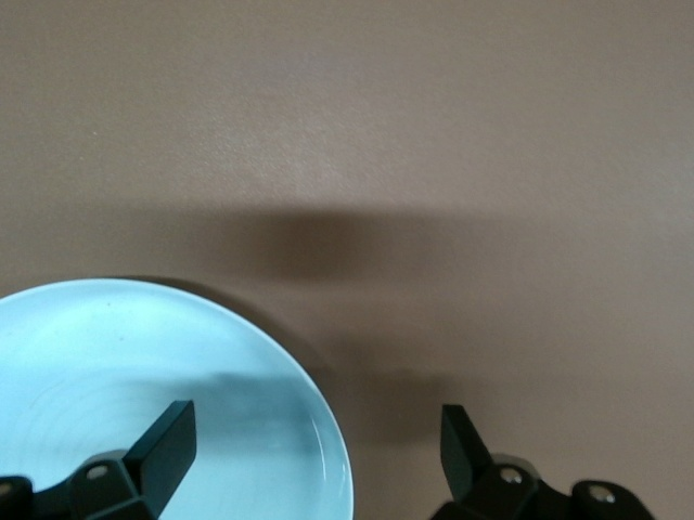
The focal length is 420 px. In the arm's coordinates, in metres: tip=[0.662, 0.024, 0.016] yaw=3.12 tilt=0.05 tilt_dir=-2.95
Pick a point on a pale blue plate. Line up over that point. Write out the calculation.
Pale blue plate: pixel (100, 352)
Where the gripper would land: (322, 406)
Gap right in the image: about -0.091 m
Gap up in the image: about 0.023 m
Image right, in the arm's axes = (cos(yaw), sin(yaw)) = (cos(3.12), sin(3.12)) = (-1.000, 0.022)
Image up, in the arm's axes = (-sin(yaw), cos(yaw)) = (-0.022, -1.000)
Move = gap right * image right + gap up * image up = -0.091 * (-1.000, 0.022) + 0.023 * (-0.022, -1.000) = (0.090, -0.025) m
Goal = tip + move = (0.662, 0.024) + (0.090, -0.025) = (0.752, -0.001) m
Distance to move = sqrt(0.090^2 + (-0.025)^2) = 0.093 m
Lined up before the move (within 0.02 m)? 0.093 >= 0.02, so no
